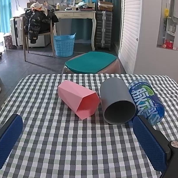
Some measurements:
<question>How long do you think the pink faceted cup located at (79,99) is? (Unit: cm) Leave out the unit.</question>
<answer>11</answer>
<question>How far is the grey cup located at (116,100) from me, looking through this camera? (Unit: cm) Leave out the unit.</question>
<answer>26</answer>
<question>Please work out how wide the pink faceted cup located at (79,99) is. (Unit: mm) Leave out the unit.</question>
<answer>58</answer>
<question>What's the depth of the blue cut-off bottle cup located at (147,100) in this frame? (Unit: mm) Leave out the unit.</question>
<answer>256</answer>
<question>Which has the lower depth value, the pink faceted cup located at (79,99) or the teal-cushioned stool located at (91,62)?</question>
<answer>pink faceted cup</answer>
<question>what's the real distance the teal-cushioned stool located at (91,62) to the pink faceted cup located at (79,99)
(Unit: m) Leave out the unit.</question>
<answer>0.45</answer>
